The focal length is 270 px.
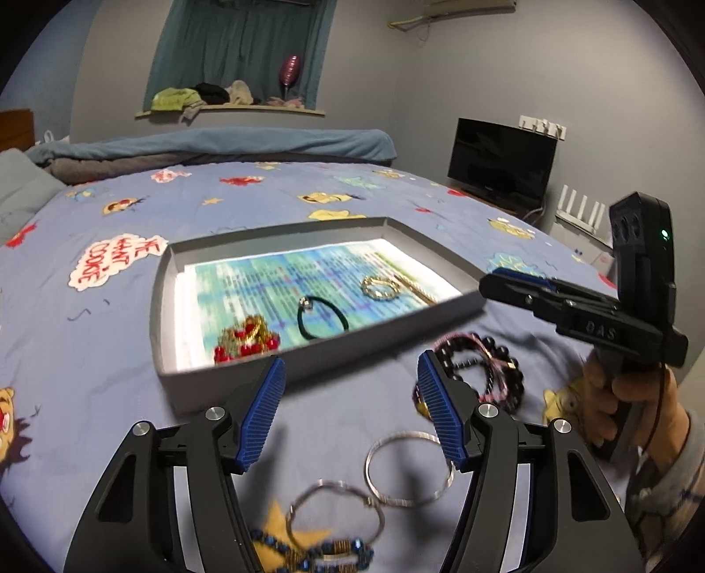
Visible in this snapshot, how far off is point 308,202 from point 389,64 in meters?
2.490

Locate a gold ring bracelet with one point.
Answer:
[380,287]

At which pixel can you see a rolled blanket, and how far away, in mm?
[212,146], 869 mm

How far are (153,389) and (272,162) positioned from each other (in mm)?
1054

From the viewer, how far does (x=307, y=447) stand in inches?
5.08

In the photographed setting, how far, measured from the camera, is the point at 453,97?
1603 millimetres

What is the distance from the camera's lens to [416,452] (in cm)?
13.1

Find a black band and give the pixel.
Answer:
(322, 318)

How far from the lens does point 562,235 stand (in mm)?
1033

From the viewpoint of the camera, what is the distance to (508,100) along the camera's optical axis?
4.058ft

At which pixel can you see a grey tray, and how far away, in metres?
(309, 373), 0.163 metres

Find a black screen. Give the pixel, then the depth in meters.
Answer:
[500,163], 1.284 meters

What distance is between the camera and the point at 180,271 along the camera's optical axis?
0.831 feet

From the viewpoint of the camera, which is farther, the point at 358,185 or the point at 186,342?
the point at 358,185

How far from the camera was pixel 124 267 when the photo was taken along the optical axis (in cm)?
24.2

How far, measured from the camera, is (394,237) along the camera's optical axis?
0.370m

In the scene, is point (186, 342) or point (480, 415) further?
point (186, 342)

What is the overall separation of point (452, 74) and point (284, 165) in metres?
1.715

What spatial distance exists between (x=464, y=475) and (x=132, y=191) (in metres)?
0.860

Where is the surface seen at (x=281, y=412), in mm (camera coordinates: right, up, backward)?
(-42, -71, -145)

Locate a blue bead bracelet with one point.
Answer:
[313, 551]

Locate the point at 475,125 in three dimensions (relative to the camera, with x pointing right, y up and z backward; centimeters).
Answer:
(77.0, 104.3, -134.5)

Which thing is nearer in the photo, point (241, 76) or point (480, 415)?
point (480, 415)
